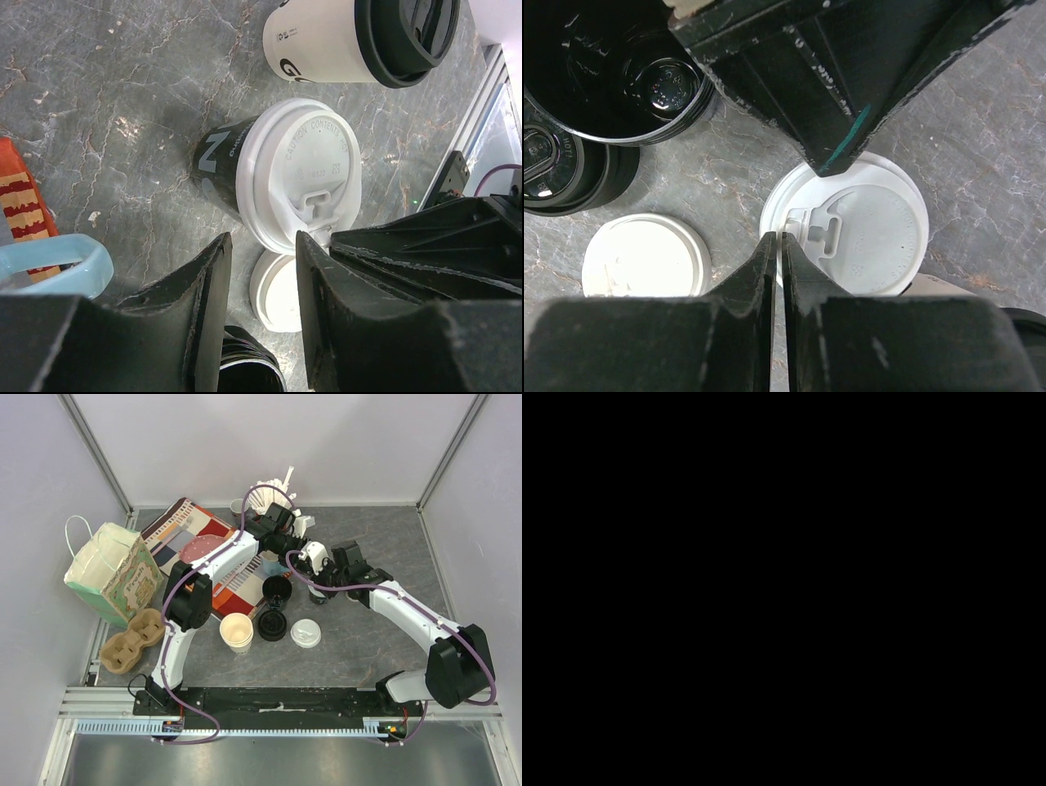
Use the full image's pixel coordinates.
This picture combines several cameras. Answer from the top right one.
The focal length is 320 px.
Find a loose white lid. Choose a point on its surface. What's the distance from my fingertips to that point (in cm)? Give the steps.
Where the fingertips would meet: at (779, 241), depth ≈ 14.9 cm
Loose white lid: at (646, 257), depth ≈ 23.3 cm
Forward = object depth − fingertip depth = 23.3 − 14.9 = 8.4 cm
Right of the fingertips ≈ -9.8 cm
Down from the fingertips ≈ 2.4 cm
Distance = √(forward² + right² + down²) = √(8.4² + (-9.8)² + 2.4²) = 13.1 cm
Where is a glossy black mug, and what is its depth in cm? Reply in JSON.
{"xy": [613, 73], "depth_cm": 20.1}
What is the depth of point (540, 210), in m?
0.209
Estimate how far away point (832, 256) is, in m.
0.160
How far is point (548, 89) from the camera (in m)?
0.145
